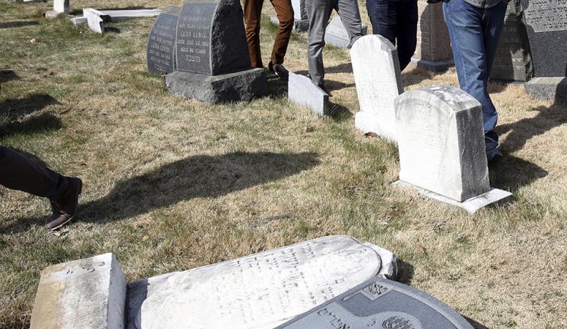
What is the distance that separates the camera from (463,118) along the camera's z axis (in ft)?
10.9

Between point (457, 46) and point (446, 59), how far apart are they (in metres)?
3.10

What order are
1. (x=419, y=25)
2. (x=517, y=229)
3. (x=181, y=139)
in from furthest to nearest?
(x=419, y=25) > (x=181, y=139) > (x=517, y=229)

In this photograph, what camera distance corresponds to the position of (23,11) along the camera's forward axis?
43.7 ft

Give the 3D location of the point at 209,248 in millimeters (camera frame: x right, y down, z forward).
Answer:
(-443, 503, 3244)

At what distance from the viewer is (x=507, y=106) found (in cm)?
542

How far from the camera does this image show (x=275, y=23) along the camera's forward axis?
10.5 m

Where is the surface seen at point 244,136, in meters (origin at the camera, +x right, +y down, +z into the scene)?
(-0.36, -0.26, 5.05)

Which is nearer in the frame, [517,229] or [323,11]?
[517,229]

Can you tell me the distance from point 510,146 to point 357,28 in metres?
2.20

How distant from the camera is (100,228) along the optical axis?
141 inches

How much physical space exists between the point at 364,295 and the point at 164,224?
1607 mm

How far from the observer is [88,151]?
16.0 ft

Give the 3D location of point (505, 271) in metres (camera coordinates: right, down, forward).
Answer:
(1.19, 0.57, 2.90)

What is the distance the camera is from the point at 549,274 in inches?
112

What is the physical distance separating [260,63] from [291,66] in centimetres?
87

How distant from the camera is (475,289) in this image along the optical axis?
2.78m

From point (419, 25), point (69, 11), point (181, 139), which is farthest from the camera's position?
point (69, 11)

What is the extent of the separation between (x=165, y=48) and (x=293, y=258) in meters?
4.87

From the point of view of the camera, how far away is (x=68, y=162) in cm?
463

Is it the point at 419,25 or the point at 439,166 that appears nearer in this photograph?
the point at 439,166

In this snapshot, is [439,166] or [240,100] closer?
[439,166]

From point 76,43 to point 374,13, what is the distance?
20.3ft
